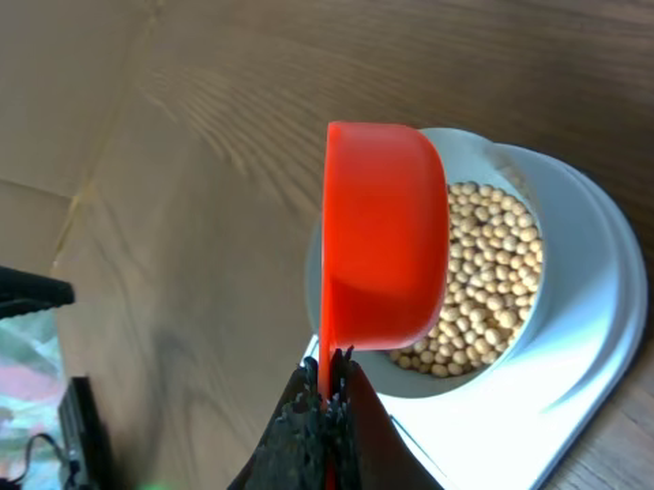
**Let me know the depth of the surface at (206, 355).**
Somewhere near 0.430 metres.

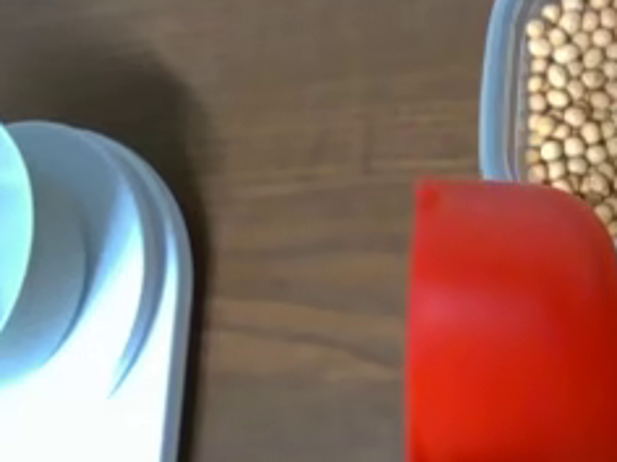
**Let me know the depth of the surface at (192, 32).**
Somewhere near 0.410 metres.

